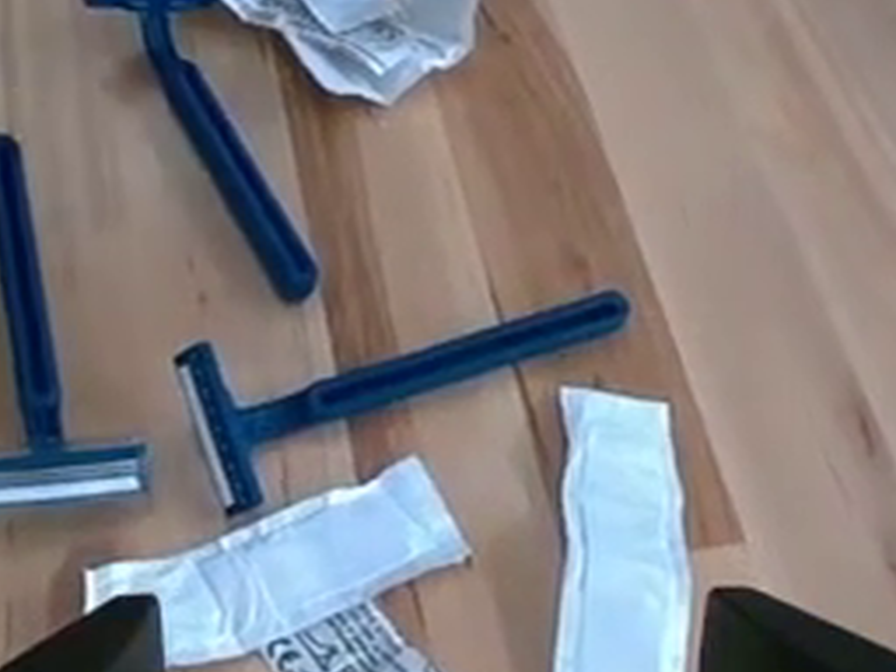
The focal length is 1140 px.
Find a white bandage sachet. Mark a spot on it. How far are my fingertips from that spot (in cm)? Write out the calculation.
Where the fingertips would meet: at (453, 629), depth: about 10.9 cm
White bandage sachet: at (628, 579), depth: about 25.1 cm
Ahead = object depth - fingertip depth = 25.1 - 10.9 = 14.2 cm
Right of the fingertips: about 5.3 cm
Down from the fingertips: about 1.3 cm
Total distance = sqrt(ahead^2 + right^2 + down^2) = sqrt(14.2^2 + 5.3^2 + 1.3^2) = 15.2 cm
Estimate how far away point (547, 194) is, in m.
0.316
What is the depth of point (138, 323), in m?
0.291
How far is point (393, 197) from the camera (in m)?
0.313
